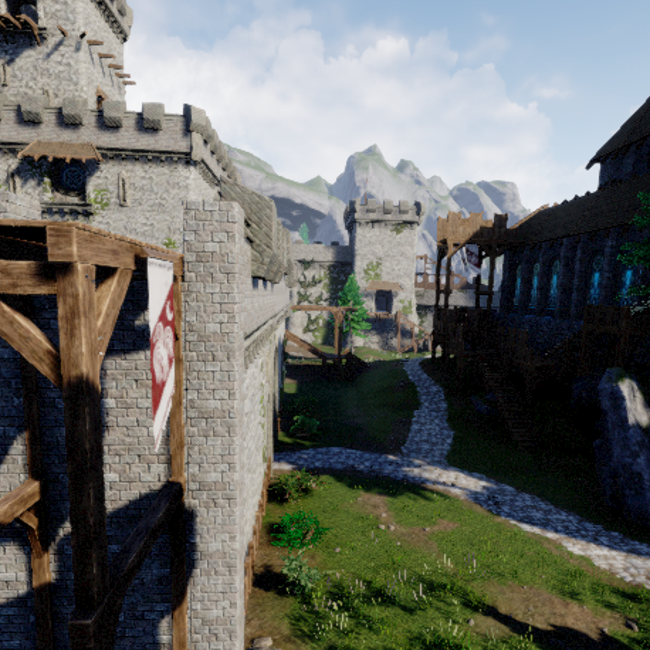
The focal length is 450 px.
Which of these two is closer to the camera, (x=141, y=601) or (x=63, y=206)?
(x=141, y=601)

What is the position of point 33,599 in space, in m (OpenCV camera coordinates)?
(-5.87, 5.56, 9.03)

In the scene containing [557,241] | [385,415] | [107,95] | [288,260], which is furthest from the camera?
[107,95]

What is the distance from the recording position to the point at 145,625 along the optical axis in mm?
9172

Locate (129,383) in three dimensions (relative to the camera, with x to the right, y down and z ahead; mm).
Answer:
(-3731, 1155, 8822)

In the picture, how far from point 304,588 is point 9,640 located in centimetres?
761

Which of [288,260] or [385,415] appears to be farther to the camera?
[385,415]

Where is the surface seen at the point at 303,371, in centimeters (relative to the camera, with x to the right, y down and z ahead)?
(-242, 535, 5136)

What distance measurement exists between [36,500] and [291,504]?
42.3ft

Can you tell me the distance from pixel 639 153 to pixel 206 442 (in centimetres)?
3449

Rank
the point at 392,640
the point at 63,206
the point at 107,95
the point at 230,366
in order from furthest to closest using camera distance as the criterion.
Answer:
the point at 107,95, the point at 63,206, the point at 392,640, the point at 230,366

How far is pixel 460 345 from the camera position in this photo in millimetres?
34284

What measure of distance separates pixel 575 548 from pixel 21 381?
18629 mm

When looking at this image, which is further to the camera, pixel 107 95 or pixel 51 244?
pixel 107 95

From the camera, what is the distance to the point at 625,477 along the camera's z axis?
18.8m

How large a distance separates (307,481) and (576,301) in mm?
22949

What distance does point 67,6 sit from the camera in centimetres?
4287

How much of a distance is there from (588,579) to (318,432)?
17.8 m

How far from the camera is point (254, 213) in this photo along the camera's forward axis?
10940 mm

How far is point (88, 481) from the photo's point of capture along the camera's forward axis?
5.02 meters

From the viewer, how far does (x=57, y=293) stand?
4872mm

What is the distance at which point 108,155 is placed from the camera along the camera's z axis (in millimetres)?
38301

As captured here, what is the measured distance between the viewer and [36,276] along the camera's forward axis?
16.0ft
